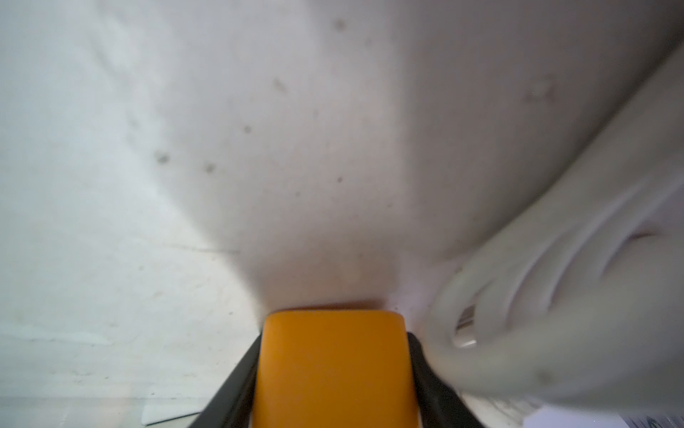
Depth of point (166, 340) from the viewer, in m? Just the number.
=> 0.086
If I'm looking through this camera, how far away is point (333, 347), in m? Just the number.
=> 0.072
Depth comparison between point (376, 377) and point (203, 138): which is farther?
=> point (376, 377)
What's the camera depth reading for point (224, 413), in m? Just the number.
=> 0.060
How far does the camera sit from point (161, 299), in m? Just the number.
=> 0.068
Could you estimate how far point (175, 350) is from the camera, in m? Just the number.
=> 0.093
